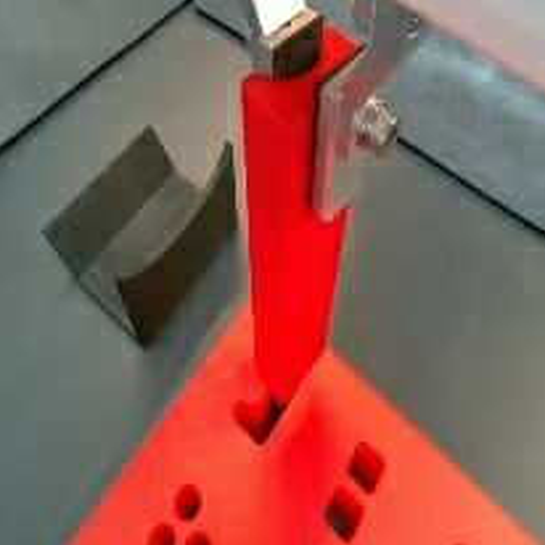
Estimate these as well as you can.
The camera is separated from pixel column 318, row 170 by 5 in.
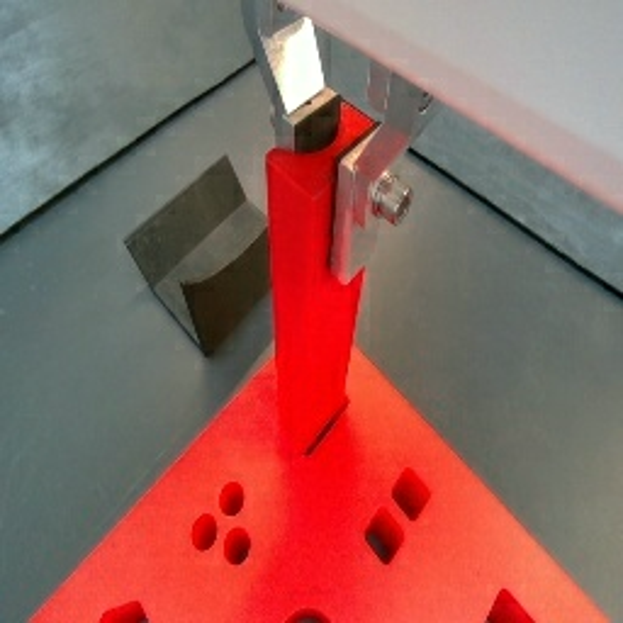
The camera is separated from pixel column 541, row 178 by 14 in.
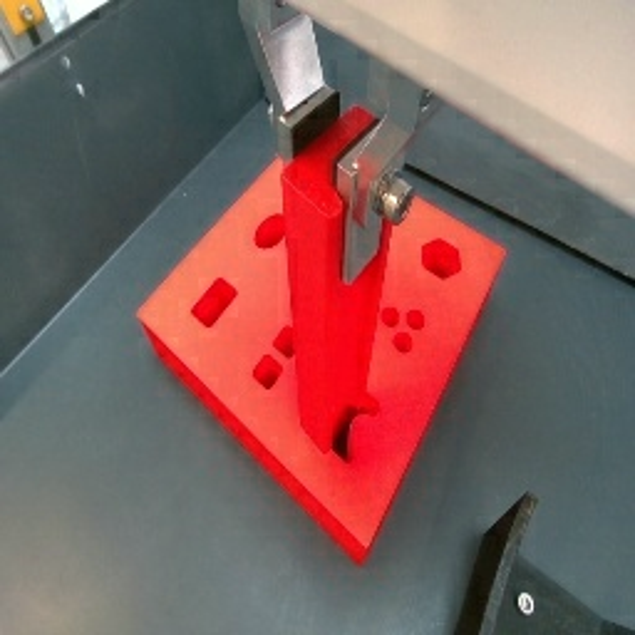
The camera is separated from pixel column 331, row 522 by 10 in.
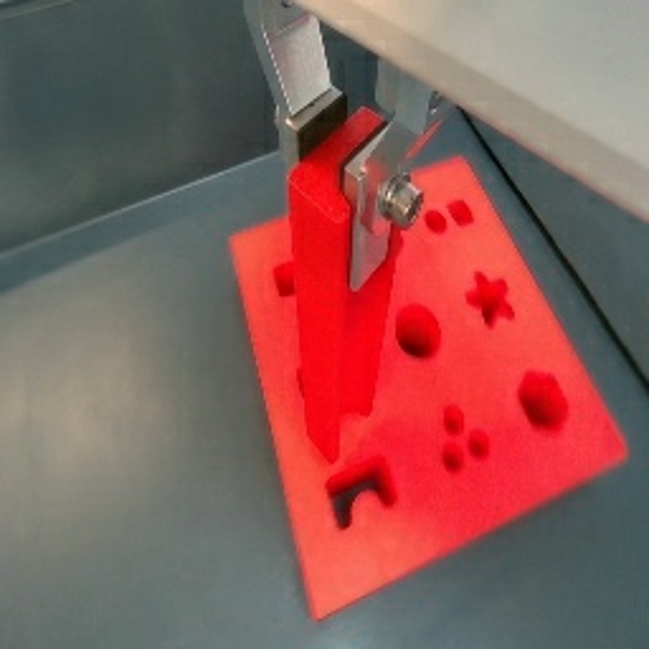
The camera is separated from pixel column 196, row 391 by 13 in.
